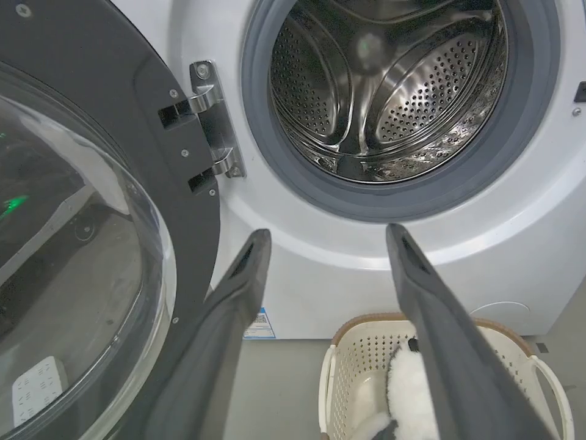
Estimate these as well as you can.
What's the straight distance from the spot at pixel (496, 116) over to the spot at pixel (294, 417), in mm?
578 mm
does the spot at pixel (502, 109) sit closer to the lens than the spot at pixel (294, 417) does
yes
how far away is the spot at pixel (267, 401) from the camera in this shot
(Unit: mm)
564 mm
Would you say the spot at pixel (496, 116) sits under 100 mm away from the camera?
no
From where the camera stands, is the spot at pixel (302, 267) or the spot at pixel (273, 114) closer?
the spot at pixel (273, 114)
